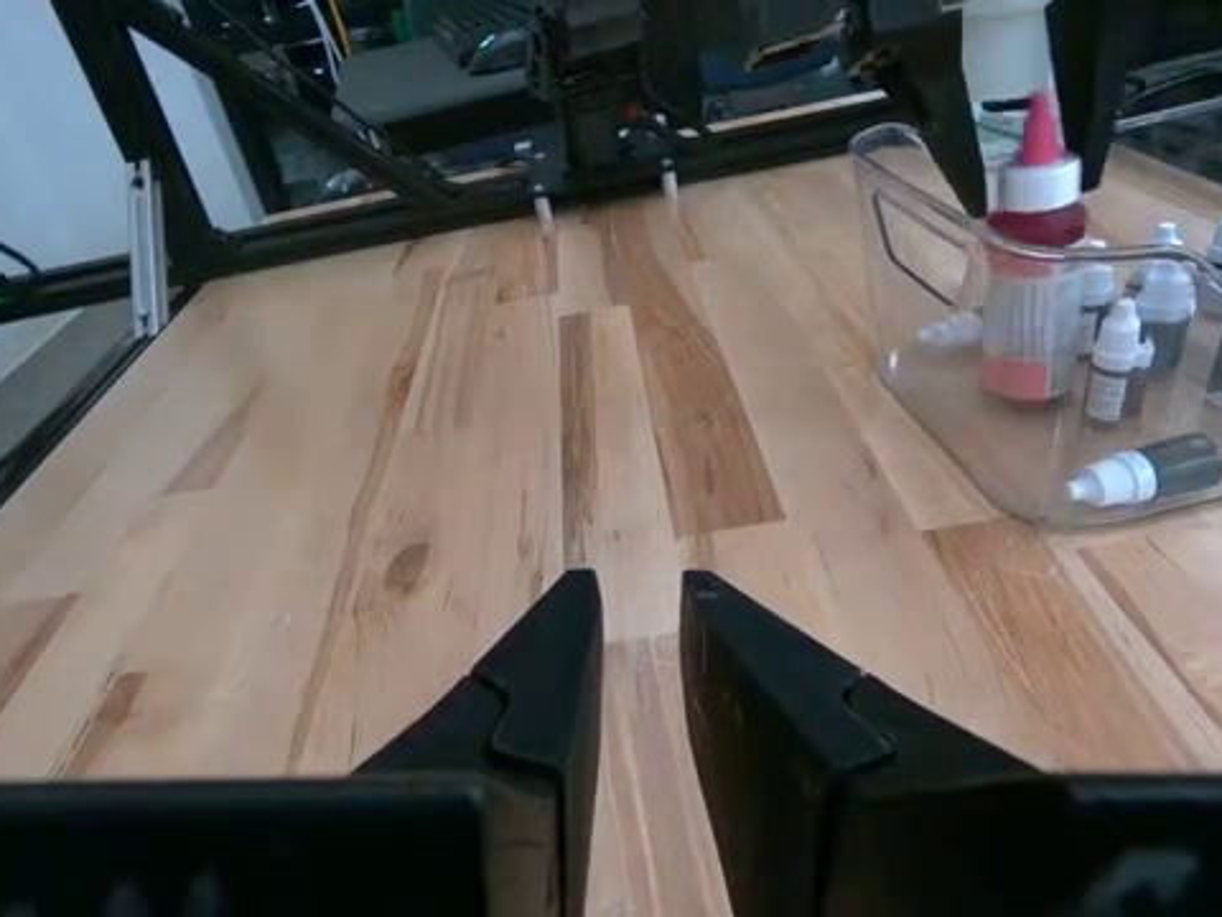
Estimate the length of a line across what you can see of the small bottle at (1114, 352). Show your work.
Physical span ≈ 4.4 cm
Endpoints: (1096, 424), (1129, 299)
Span in the image = √((1129 − 1096)² + (424 − 299)²) = 129 px
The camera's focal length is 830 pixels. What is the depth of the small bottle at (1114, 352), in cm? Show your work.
Distance = focal length × physical span / span in the image = 830 × 4.4 / 129 = 28.3 cm
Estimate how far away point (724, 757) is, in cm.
8.3
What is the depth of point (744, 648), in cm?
8.0
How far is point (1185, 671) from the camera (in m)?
0.23
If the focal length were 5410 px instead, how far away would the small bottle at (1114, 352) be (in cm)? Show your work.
Distance = focal length × physical span / span in the image = 5410 × 4.4 / 129 = 184.5 cm
